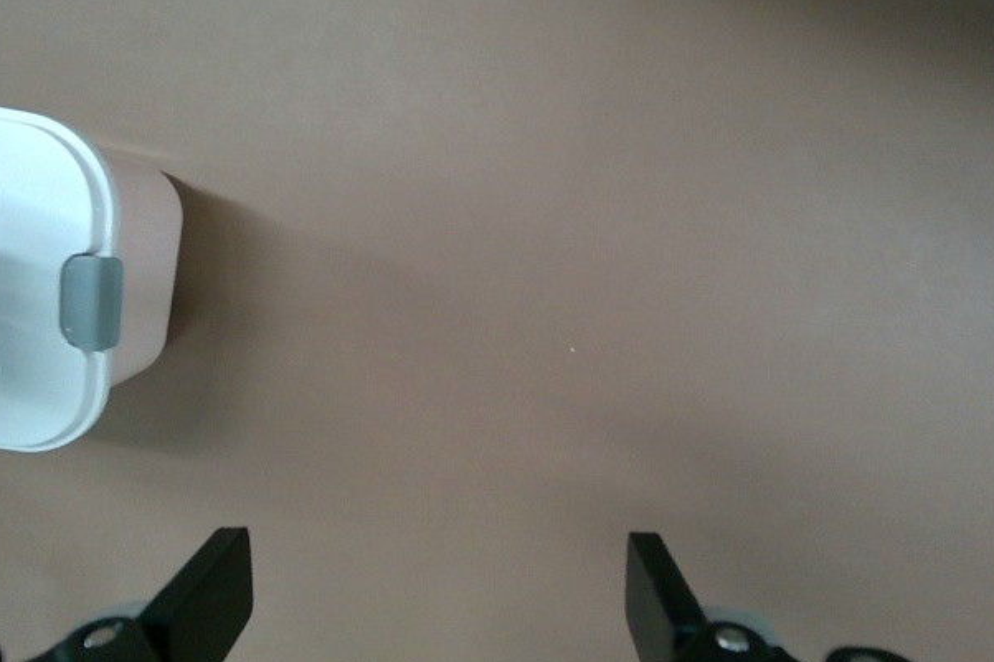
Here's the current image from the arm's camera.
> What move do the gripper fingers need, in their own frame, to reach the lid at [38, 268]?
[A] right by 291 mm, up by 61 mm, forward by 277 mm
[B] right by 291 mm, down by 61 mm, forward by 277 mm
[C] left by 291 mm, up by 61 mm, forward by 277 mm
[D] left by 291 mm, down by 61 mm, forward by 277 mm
C
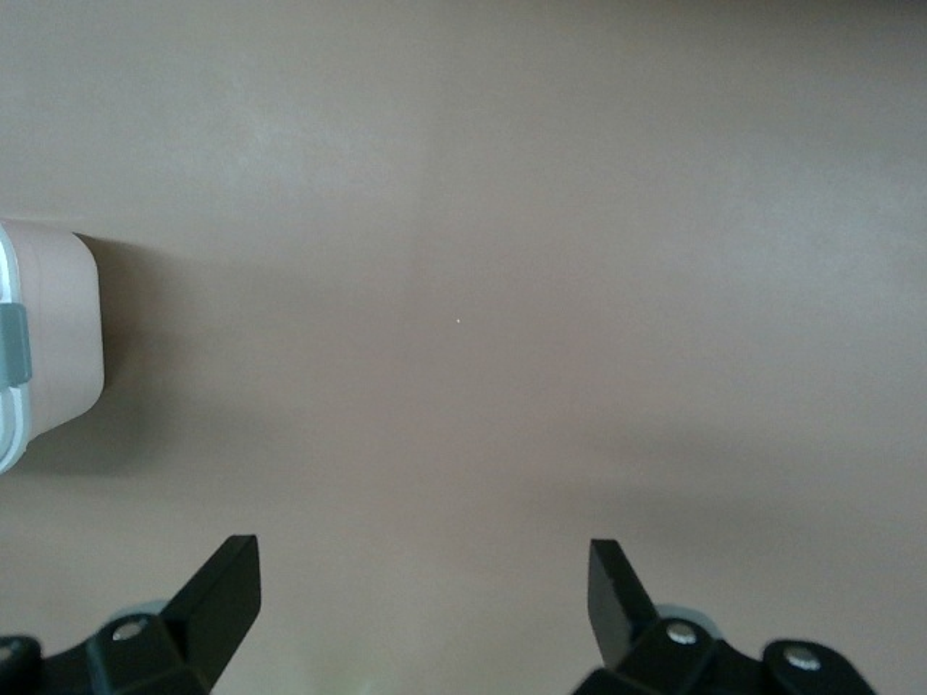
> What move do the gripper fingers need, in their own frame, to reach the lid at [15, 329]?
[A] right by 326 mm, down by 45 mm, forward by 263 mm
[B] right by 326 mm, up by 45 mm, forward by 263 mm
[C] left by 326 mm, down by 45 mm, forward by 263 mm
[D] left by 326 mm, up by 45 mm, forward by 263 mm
D
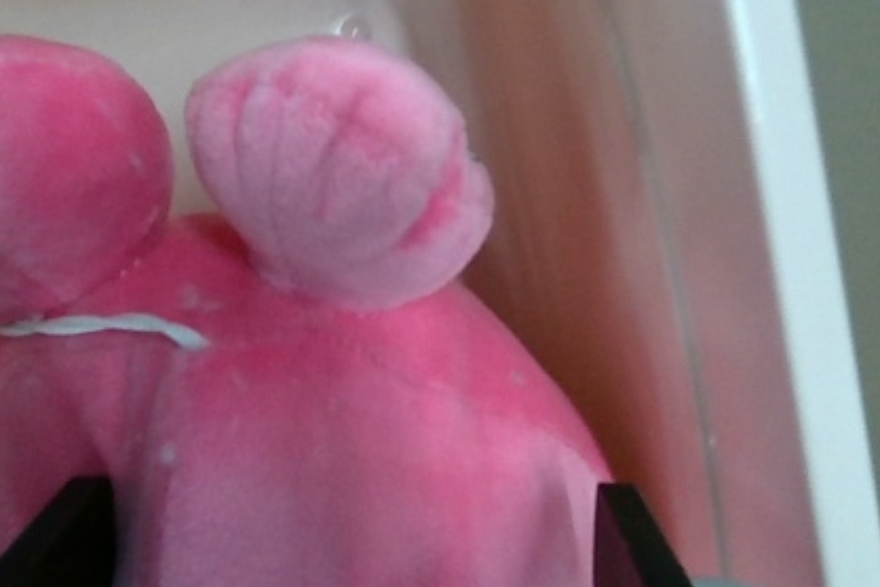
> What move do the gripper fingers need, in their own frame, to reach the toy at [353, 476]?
left by 1 mm, up by 12 mm, back by 13 mm
